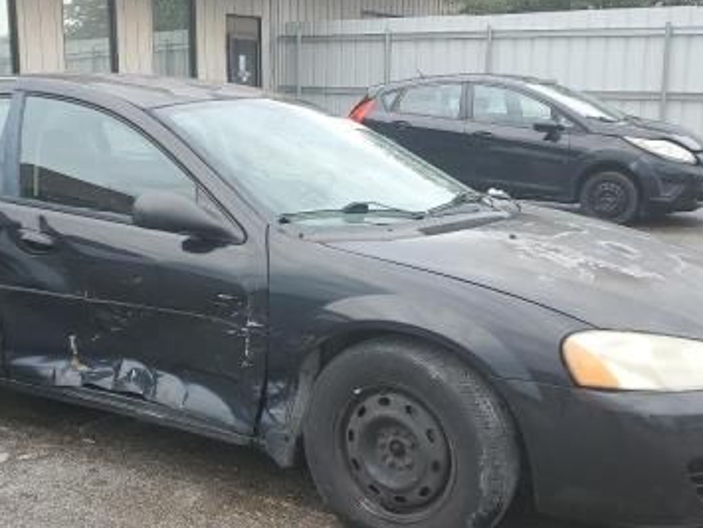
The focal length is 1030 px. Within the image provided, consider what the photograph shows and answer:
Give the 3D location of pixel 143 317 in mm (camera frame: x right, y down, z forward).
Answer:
(-748, 192, 3644)

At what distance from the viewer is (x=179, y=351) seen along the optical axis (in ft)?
11.8

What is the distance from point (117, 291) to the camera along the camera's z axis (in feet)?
12.1

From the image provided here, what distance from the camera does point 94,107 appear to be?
3961 millimetres

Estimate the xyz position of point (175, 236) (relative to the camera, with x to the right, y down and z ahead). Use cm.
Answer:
(-62, -10, 360)

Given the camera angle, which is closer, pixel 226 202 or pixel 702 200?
pixel 226 202

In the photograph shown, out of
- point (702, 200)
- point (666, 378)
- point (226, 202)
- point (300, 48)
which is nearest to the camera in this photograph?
point (666, 378)

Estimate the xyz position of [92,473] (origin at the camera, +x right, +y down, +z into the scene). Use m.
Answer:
(-1.00, 0.81, 3.87)

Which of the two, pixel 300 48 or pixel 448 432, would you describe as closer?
pixel 448 432

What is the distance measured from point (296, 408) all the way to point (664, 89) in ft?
46.5

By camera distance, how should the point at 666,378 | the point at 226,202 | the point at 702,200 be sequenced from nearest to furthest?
1. the point at 666,378
2. the point at 226,202
3. the point at 702,200

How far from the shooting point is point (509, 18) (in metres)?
17.4

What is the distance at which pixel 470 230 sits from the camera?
3.75 meters

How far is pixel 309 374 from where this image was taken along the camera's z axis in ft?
11.2

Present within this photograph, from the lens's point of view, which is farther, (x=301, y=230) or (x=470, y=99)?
(x=470, y=99)

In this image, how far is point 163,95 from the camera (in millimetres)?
4055

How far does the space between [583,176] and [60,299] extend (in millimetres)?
7654

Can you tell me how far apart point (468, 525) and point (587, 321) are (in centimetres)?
71

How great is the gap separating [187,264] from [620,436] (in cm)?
154

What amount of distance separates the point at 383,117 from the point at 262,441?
8.25 metres

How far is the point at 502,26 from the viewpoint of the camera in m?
17.6

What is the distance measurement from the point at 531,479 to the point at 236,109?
1.95 meters

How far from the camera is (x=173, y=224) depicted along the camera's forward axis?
3.47 metres
